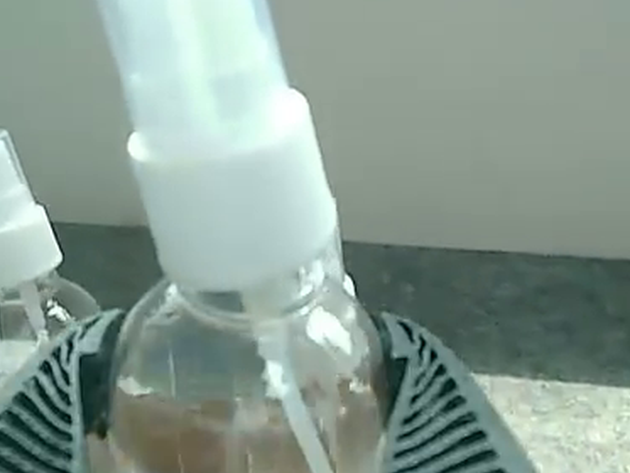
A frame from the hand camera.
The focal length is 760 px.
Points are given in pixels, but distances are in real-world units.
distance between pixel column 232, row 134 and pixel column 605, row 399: 10.7 inches
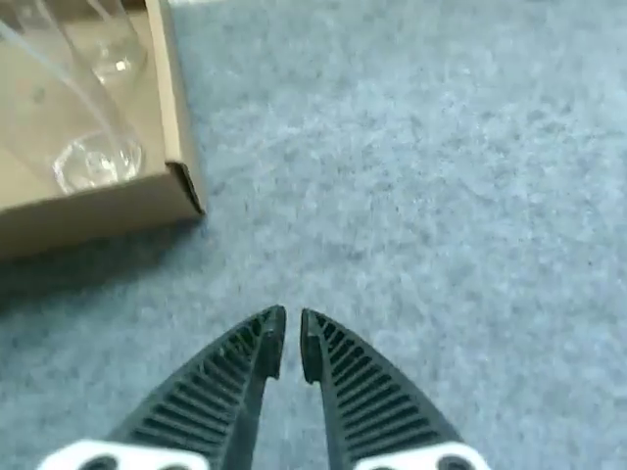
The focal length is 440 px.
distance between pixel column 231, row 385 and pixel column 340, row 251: 3.5 inches
